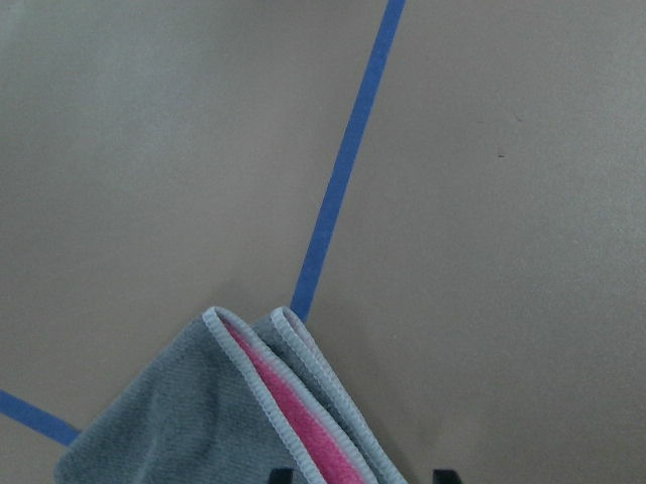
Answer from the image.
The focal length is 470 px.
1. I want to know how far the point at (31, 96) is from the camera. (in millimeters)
328 mm
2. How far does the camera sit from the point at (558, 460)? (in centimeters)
17.7 cm
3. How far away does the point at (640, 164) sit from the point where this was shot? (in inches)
8.1 in
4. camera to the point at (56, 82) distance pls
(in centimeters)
32.7 cm
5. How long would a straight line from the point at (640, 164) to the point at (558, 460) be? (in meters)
0.131 m
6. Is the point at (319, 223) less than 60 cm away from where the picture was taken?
Yep
